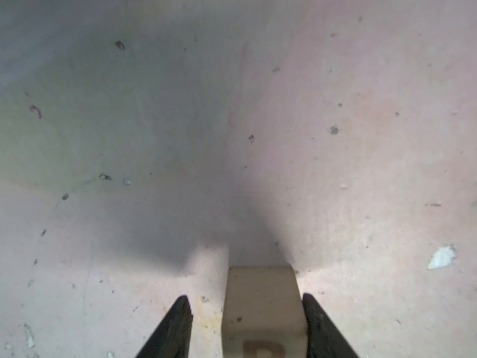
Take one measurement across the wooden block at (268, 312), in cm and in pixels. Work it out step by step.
Real size ≈ 2.8 cm
Edge pixels: (223, 312), (304, 312)
Size in pixels = 304 - 223 = 81 px
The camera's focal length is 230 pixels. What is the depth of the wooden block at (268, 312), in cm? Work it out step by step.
Distance from the camera = focal length * real size / size in pixels = 230 * 2.8 / 81 = 8.0 cm
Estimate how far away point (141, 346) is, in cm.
11.9
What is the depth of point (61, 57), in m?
0.08
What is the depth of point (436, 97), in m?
0.08
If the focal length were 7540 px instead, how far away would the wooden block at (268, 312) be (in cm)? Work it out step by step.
Distance from the camera = focal length * real size / size in pixels = 7540 * 2.8 / 81 = 260.6 cm
